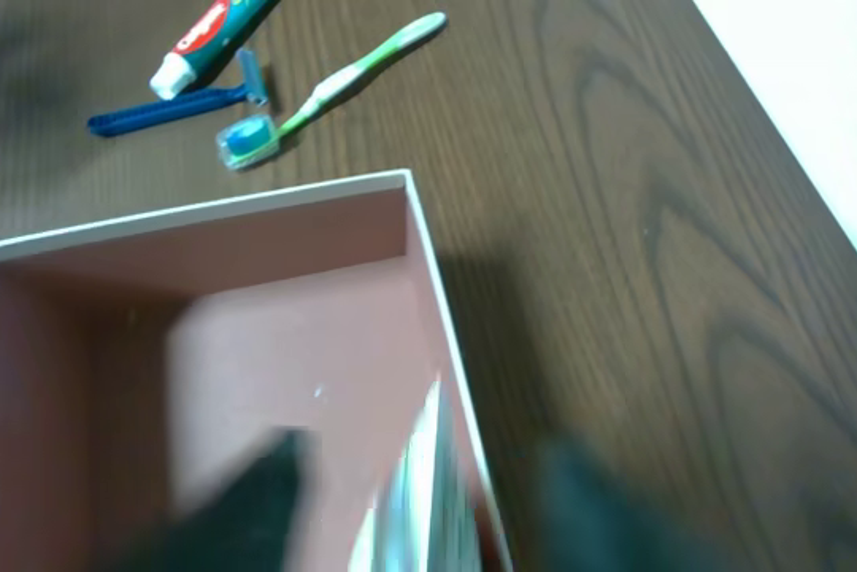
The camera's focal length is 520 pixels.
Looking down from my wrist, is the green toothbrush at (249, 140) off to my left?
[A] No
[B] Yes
[B]
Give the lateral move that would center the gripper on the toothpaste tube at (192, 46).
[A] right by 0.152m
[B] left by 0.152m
[B]
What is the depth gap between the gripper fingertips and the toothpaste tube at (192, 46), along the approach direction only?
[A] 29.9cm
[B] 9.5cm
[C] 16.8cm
[A]
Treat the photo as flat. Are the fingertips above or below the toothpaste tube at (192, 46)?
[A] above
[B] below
[B]
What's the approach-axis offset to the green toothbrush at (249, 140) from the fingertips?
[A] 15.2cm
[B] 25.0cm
[B]
